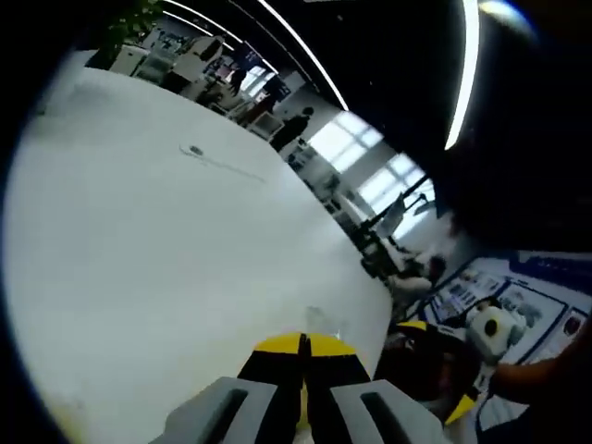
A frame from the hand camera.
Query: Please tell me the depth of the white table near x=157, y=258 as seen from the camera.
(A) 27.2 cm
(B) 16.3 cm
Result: (B)
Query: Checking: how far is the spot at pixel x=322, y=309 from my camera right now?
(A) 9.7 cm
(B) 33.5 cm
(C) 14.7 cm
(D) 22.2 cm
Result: (B)
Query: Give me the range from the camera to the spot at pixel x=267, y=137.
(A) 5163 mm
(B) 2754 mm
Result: (B)
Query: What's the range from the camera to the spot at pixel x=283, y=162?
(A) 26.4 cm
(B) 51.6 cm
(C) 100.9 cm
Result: (C)
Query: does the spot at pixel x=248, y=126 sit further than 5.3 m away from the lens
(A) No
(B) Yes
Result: (A)
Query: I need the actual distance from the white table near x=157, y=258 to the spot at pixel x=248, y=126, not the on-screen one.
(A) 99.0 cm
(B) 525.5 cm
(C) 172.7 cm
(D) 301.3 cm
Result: (D)
